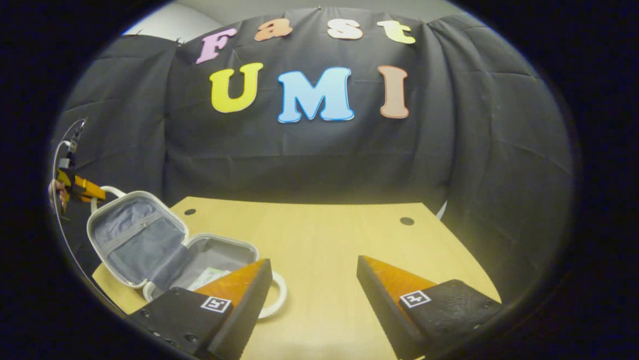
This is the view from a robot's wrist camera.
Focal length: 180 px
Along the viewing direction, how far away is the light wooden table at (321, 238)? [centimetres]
The light wooden table at (321, 238) sits about 48.1 centimetres away.
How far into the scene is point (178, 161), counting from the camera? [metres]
It's roughly 0.798 metres from the lens.
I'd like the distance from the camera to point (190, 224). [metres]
About 0.493 metres from the camera.
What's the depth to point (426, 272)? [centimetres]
The camera is 31.2 centimetres from point (426, 272).
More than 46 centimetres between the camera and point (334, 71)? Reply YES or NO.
YES
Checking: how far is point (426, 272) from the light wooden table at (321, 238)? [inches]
Somewhere around 12.4 inches.
